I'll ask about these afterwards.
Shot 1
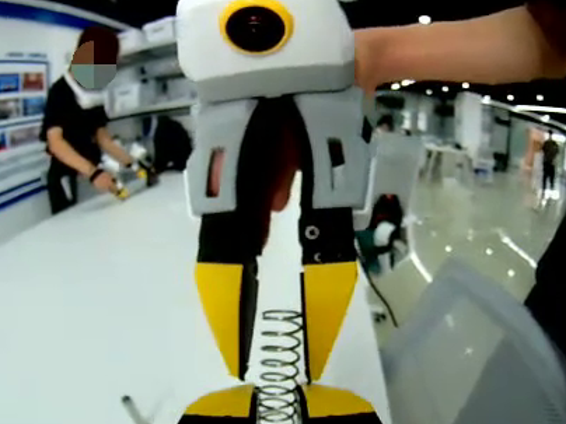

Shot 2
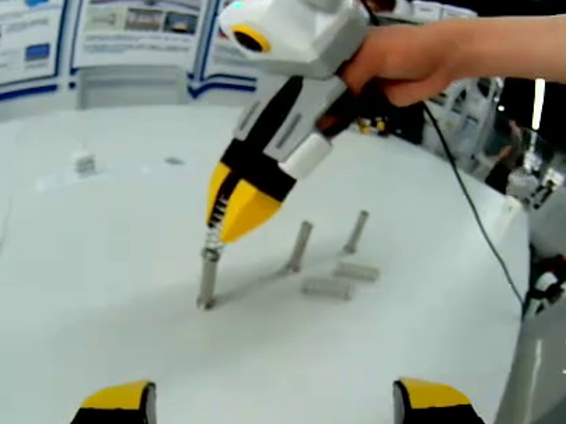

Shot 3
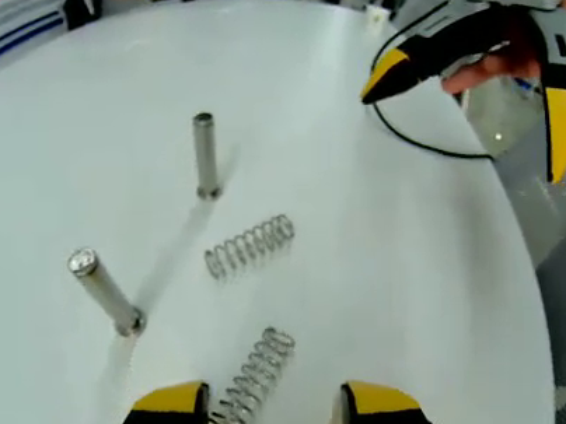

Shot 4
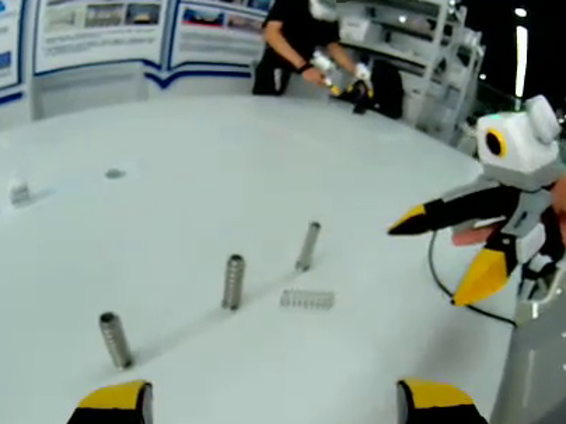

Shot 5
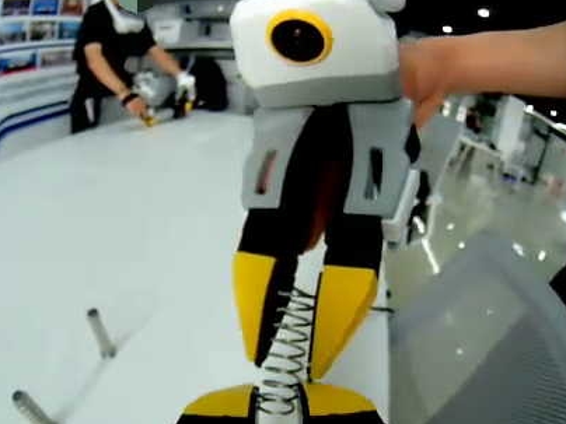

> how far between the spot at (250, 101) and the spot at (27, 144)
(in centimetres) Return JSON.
{"estimate_cm": 183.2}
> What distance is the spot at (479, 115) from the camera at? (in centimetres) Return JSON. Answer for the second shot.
{"estimate_cm": 266.8}
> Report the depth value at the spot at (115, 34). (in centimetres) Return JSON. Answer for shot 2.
{"estimate_cm": 151.2}
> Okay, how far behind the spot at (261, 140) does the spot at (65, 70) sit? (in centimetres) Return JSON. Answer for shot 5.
{"estimate_cm": 159.7}
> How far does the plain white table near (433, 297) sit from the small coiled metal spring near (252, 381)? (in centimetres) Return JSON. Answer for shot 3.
{"estimate_cm": 11.5}
